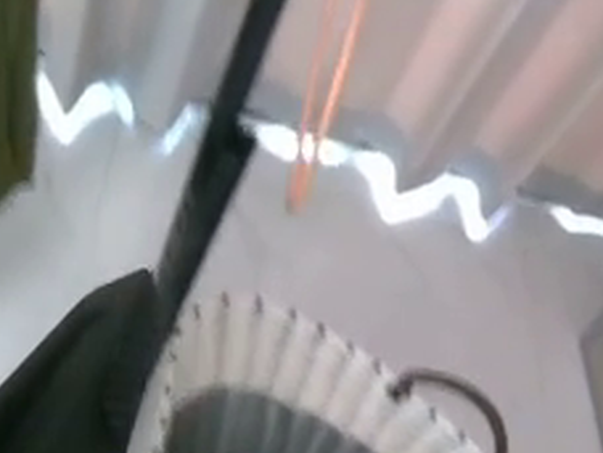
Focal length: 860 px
Can you measure pixel (67, 149) to pixel (477, 276)?
(A) 0.36 meters
(B) 1.66 meters
(C) 0.77 meters
(C)
Can you measure pixel (376, 266) to pixel (308, 353)?
(A) 0.36 meters
(B) 0.68 meters
(B)
Can you measure pixel (458, 239) to pixel (384, 279)?
(A) 0.21 meters
(B) 0.12 meters
(A)
